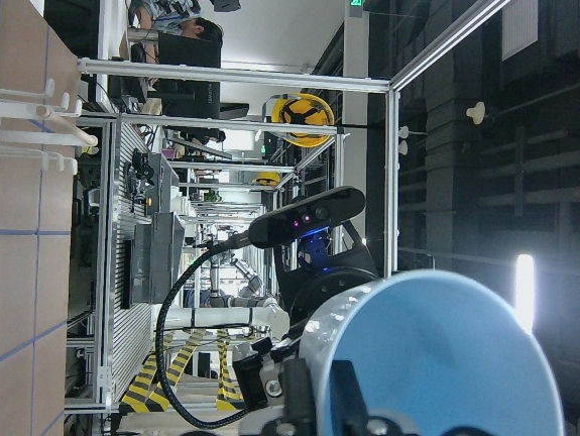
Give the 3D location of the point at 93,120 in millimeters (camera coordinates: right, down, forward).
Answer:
(-726, -360, 1739)

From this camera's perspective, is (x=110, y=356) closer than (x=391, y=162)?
No

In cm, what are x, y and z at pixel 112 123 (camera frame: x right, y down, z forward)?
(-66.3, -35.2, 175.9)

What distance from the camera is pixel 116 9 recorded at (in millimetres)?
2057

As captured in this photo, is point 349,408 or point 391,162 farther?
point 391,162

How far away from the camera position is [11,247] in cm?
89.8

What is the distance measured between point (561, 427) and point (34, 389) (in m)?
1.097

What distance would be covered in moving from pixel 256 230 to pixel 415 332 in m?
0.154

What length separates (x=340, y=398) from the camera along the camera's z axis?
0.415 ft

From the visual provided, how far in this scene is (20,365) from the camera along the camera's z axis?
0.935m

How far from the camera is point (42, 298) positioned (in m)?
1.049

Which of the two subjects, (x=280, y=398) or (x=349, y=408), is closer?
(x=349, y=408)

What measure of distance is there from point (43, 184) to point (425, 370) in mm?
1049

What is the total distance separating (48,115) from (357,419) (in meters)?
0.615

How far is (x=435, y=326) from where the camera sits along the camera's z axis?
196 mm

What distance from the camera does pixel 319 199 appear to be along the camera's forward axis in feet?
1.094

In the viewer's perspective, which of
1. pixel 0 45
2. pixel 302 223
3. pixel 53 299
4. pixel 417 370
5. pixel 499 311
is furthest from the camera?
pixel 53 299

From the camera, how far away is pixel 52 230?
1095 mm

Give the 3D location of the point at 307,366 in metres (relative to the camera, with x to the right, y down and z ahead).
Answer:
(0.005, 0.047, 0.150)

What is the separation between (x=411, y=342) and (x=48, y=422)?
44.49 inches

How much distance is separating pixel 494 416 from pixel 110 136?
178.9cm

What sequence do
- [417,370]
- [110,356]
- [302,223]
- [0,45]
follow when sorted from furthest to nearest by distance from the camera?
[110,356], [0,45], [302,223], [417,370]

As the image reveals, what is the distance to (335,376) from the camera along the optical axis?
0.465 feet
